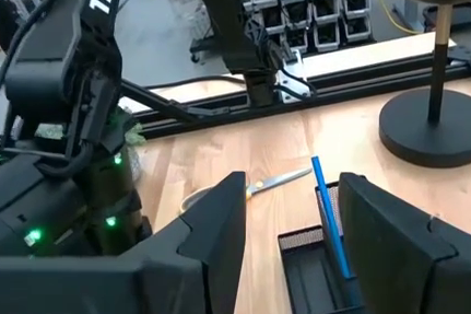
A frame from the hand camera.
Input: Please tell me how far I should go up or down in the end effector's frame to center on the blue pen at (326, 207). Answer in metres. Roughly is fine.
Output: Down by 0.14 metres.
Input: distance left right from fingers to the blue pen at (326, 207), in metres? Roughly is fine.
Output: Right by 0.06 metres.
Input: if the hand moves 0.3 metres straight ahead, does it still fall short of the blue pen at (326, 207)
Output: No.
